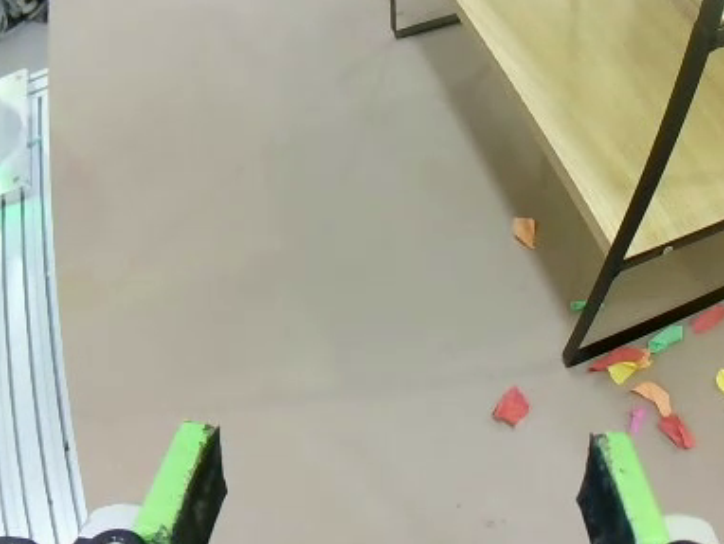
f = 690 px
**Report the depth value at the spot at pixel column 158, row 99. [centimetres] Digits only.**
69.3

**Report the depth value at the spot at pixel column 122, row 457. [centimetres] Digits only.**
51.2

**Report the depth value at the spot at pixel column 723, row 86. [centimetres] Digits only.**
43.4

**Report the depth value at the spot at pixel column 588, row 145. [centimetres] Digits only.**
41.7

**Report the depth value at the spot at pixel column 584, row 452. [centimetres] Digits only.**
48.3

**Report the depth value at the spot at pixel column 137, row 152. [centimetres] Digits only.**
66.0

